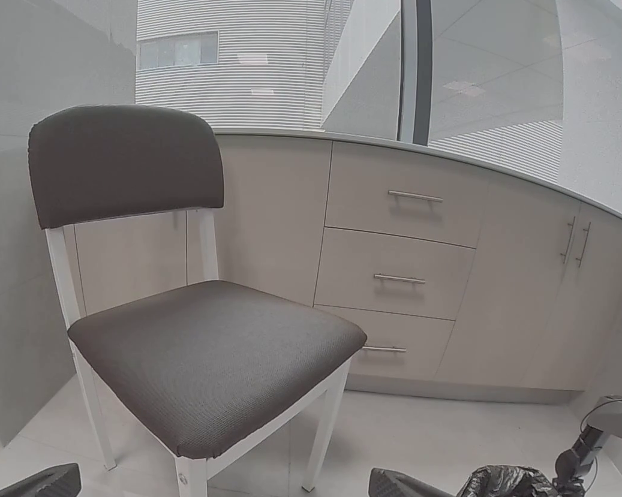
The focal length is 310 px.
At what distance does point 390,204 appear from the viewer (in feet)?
2.834

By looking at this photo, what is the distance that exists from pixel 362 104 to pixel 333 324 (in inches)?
43.57

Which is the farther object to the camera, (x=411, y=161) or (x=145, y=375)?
(x=411, y=161)

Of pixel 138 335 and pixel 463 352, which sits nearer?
pixel 138 335

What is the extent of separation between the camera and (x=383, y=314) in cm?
93.5

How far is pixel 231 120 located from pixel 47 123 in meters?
1.019

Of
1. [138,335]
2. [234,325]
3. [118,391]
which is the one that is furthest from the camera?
[234,325]

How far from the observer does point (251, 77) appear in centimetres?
128.0

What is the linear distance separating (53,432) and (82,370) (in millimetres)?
406

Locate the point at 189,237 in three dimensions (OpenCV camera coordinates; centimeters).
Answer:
(-33.4, -4.1, 83.7)

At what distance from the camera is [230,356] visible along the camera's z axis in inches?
14.45

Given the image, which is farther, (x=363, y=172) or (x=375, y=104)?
(x=375, y=104)

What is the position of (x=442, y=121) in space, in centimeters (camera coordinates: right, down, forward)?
(56.3, -53.7, 131.2)

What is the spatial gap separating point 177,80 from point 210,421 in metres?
1.436

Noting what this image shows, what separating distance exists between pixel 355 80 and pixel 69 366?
5.173ft

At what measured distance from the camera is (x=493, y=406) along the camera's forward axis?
3.546 feet

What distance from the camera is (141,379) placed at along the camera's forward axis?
0.291m

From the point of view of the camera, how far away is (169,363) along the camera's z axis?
32.9 centimetres

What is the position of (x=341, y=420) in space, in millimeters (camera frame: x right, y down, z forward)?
(119, 524, 892)

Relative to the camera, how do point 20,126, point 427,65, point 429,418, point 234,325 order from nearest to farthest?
point 234,325 → point 20,126 → point 429,418 → point 427,65

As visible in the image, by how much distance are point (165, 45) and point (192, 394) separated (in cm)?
151.1

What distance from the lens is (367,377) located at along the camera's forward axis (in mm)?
1038

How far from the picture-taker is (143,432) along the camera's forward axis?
664 millimetres
